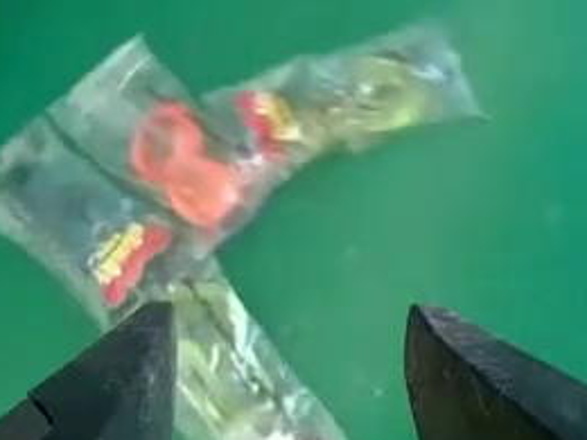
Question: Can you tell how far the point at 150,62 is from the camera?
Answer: 9.4 in

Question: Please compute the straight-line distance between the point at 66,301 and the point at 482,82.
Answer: 5.6 in

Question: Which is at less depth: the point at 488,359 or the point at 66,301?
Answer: the point at 488,359

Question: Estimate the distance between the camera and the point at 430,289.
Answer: 8.2 in

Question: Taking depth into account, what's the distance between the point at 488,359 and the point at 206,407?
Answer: 4.9 in

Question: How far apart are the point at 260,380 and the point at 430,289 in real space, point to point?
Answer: 2.1 in

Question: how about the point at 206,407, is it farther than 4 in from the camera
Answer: yes

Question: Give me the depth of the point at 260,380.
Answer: 7.9 in

